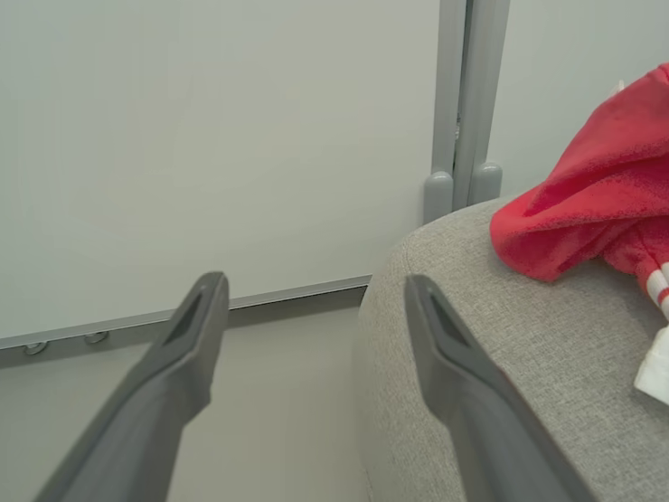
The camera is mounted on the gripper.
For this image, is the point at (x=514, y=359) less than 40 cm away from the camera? Yes
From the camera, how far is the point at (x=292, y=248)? 63.9 cm
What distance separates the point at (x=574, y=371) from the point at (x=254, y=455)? 44.2 cm
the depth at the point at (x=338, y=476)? 51.8 cm
